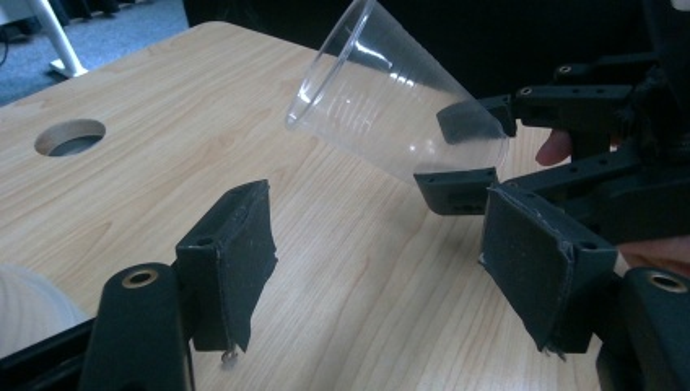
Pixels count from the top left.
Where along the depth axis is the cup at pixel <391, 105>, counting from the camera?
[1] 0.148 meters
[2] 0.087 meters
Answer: [1] 0.148 meters
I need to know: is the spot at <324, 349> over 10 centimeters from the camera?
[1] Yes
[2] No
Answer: [1] Yes
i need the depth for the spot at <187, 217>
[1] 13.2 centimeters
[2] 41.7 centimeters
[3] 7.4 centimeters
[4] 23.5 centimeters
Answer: [4] 23.5 centimeters
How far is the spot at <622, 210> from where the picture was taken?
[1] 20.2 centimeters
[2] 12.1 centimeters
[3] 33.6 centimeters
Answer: [2] 12.1 centimeters
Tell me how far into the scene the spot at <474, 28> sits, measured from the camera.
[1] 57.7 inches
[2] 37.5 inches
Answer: [2] 37.5 inches
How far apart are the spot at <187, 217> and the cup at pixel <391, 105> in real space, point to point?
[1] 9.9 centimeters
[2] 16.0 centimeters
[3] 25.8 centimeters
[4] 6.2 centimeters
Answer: [2] 16.0 centimeters
